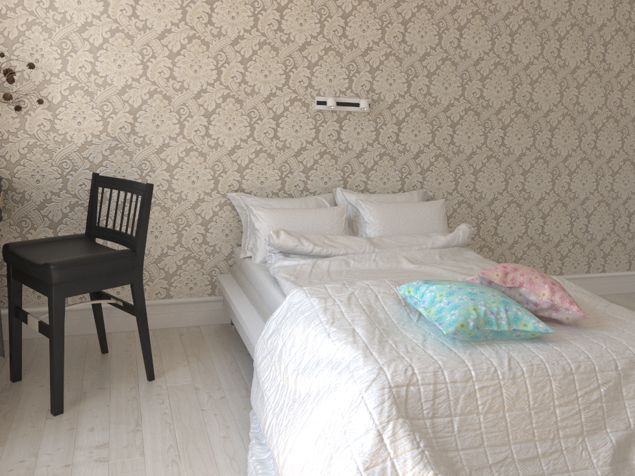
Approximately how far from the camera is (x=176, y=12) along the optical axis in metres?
2.78

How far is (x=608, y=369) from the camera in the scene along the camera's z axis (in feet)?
5.67

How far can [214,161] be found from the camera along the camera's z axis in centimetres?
301

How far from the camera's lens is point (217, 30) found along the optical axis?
2866mm

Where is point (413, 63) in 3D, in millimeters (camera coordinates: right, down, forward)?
(564, -1017, 3268)

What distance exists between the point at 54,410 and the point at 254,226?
46.1 inches

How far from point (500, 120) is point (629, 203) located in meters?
1.25

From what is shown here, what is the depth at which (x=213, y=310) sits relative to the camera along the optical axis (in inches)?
125

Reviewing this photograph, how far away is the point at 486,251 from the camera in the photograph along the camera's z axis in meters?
3.71

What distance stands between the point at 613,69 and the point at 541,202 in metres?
1.03

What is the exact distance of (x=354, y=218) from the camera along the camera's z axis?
317cm

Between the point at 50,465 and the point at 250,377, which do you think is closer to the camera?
the point at 50,465

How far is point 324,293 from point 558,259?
8.09 ft

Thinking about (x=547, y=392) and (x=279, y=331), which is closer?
(x=547, y=392)

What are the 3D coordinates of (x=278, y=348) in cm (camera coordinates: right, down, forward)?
(-13, 37, 197)

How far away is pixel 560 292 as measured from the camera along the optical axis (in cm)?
192

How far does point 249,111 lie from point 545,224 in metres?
2.13

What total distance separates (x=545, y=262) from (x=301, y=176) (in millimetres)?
1835

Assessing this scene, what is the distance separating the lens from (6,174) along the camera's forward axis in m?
2.70

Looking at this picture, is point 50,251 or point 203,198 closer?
point 50,251

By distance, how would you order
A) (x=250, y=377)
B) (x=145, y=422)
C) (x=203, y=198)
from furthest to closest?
(x=203, y=198) > (x=250, y=377) > (x=145, y=422)

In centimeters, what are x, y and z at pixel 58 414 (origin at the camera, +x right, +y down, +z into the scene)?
(-97, 66, 222)

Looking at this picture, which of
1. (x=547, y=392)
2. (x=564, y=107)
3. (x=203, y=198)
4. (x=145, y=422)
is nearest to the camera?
(x=547, y=392)
